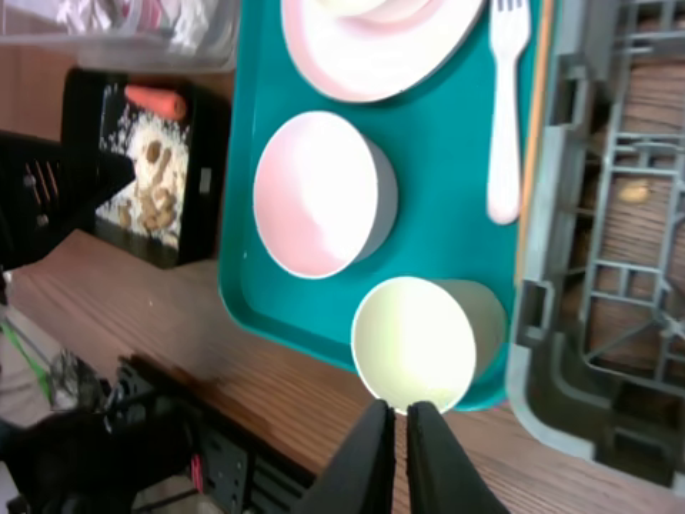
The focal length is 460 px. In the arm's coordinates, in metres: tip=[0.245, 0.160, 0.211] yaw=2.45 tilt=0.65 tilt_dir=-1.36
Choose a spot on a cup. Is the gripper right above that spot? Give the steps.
Cup: pixel (417, 343)
Spot straight below the gripper: (556, 317)
Offset right in the picture: about -0.076 m
Offset up in the picture: about -0.023 m
Picture right, in the arm's axes = (cos(yaw), sin(yaw)) = (cos(2.45), sin(2.45)) = (-0.770, 0.638)
Picture up, in the arm's axes = (-sin(yaw), cos(yaw)) = (-0.638, -0.770)
Move = offset right * picture right + offset up * picture up = -0.076 * (-0.770, 0.638) + (-0.023) * (-0.638, -0.770) = (0.073, -0.031) m
Target = tip + move = (0.245, 0.160) + (0.073, -0.031) = (0.318, 0.129) m
Length of the move = sqrt(0.073^2 + (-0.031)^2) = 0.079 m
Lined up (within 0.02 m)? 0.079 >= 0.02, so no
